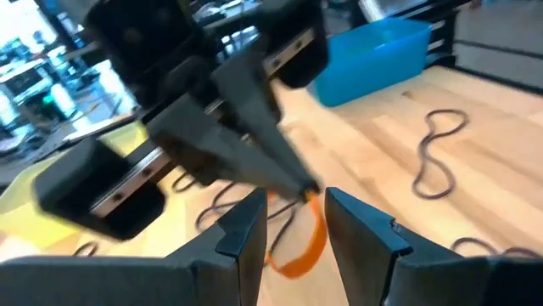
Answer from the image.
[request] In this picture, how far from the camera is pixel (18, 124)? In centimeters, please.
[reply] 350.6
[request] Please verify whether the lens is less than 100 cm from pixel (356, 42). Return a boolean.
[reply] True
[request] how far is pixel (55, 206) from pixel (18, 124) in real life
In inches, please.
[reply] 183.8
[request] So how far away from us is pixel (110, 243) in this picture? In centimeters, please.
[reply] 31.8
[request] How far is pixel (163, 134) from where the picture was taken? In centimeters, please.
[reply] 13.2
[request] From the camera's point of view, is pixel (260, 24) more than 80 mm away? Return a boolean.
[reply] True
